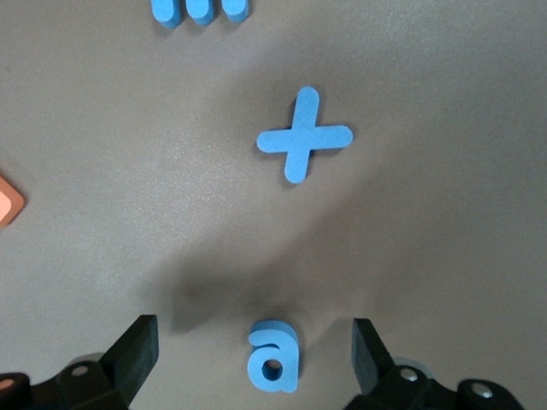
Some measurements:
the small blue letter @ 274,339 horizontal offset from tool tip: right 1.0 cm
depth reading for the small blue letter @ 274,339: 15.2 cm
